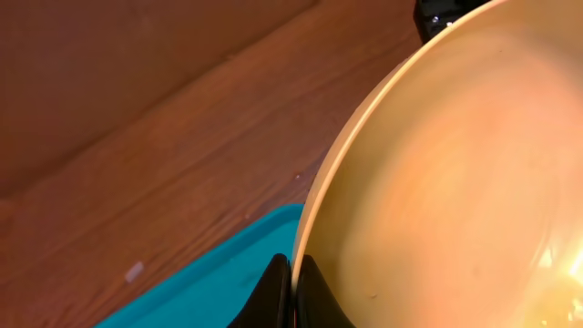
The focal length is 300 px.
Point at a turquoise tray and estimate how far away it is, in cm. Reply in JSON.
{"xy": [199, 299], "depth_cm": 32.1}
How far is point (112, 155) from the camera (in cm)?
47.5
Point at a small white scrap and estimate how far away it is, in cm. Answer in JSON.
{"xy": [137, 269], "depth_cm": 36.5}
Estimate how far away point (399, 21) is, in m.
0.427
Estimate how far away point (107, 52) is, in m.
0.408
